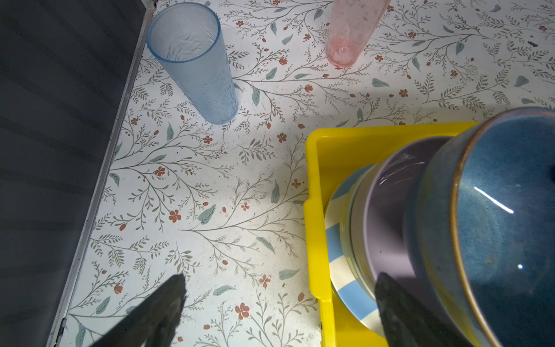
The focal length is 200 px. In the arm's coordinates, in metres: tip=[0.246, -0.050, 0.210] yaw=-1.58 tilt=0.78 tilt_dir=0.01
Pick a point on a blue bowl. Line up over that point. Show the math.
Blue bowl: at (478, 223)
Where the gripper would land: (278, 256)
Offset right in the picture ≈ 0.168 m
Offset up in the picture ≈ 0.032 m
Picture right, in the arm's axes = (cos(yaw), sin(yaw)) = (cos(-1.58), sin(-1.58)) = (-0.009, -1.000)
Picture up, in the arm's axes = (-sin(yaw), cos(yaw)) = (1.000, -0.009)
Move = offset right · picture right + offset up · picture up = 0.168 · (-0.009, -1.000) + 0.032 · (1.000, -0.009) = (0.030, -0.168) m
Target = tip + move = (0.246, -0.050) + (0.030, -0.168) = (0.276, -0.218) m
Length of the move = √(0.030² + (-0.168)²) = 0.171 m
Lined up before the move (within 0.02 m)? 0.171 ≥ 0.02, so no
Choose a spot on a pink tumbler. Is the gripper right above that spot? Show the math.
Pink tumbler: at (355, 15)
Where the gripper would land: (278, 256)
Offset right in the picture ≈ 0.113 m
Offset up in the picture ≈ 0.303 m
Picture right, in the arm's axes = (cos(yaw), sin(yaw)) = (cos(-1.58), sin(-1.58)) = (-0.009, -1.000)
Picture up, in the arm's axes = (-sin(yaw), cos(yaw)) = (1.000, -0.009)
Move = offset right · picture right + offset up · picture up = 0.113 · (-0.009, -1.000) + 0.303 · (1.000, -0.009) = (0.302, -0.116) m
Target = tip + move = (0.246, -0.050) + (0.302, -0.116) = (0.548, -0.166) m
Length of the move = √(0.302² + (-0.116)²) = 0.324 m
Lined up (within 0.02 m)? 0.324 ≥ 0.02, so no
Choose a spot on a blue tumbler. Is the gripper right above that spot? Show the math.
Blue tumbler: at (186, 44)
Where the gripper would land: (278, 256)
Offset right in the picture ≈ -0.123 m
Offset up in the picture ≈ 0.262 m
Picture right, in the arm's axes = (cos(yaw), sin(yaw)) = (cos(-1.58), sin(-1.58)) = (-0.009, -1.000)
Picture up, in the arm's axes = (-sin(yaw), cos(yaw)) = (1.000, -0.009)
Move = offset right · picture right + offset up · picture up = -0.123 · (-0.009, -1.000) + 0.262 · (1.000, -0.009) = (0.263, 0.121) m
Target = tip + move = (0.246, -0.050) + (0.263, 0.121) = (0.509, 0.071) m
Length of the move = √(0.263² + 0.121²) = 0.289 m
Lined up (within 0.02 m)? 0.289 ≥ 0.02, so no
